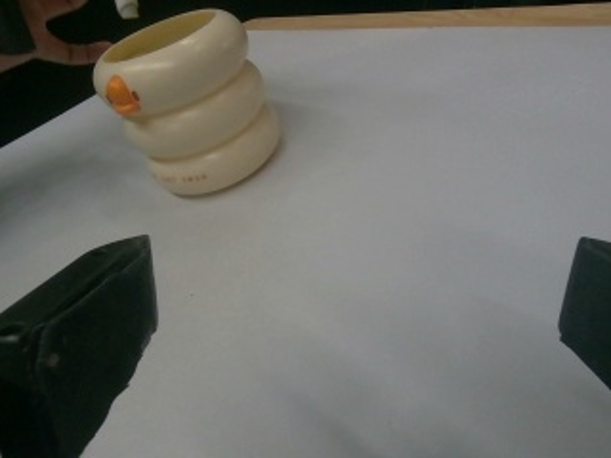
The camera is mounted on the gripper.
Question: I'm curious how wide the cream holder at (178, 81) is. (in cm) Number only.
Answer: 9.6

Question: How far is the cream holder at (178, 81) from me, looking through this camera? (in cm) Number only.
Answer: 23.7

